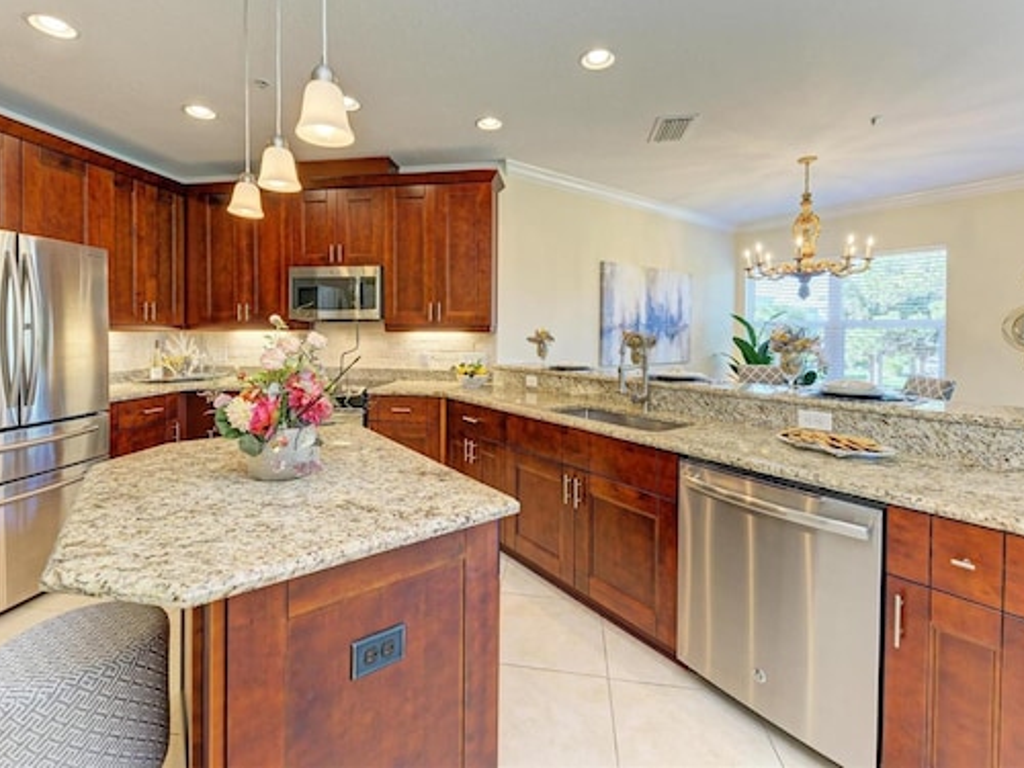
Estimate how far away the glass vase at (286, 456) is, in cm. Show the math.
Edges: (244, 456), (319, 456)
Actual size ≈ 21.1 cm
Apparent size = 319 - 244 = 75 px
Focal length ≈ 500 px
Distance = focal length * actual size / apparent size = 500 * 21.1 / 75 = 140.7 cm
